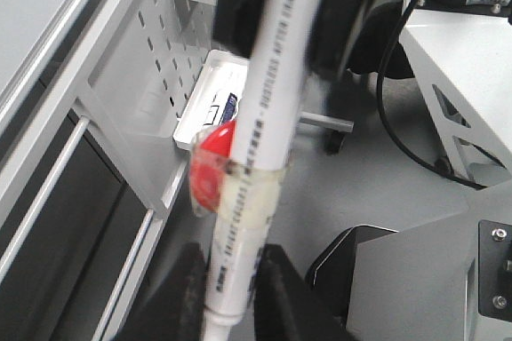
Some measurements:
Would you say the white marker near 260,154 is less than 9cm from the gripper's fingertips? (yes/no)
yes
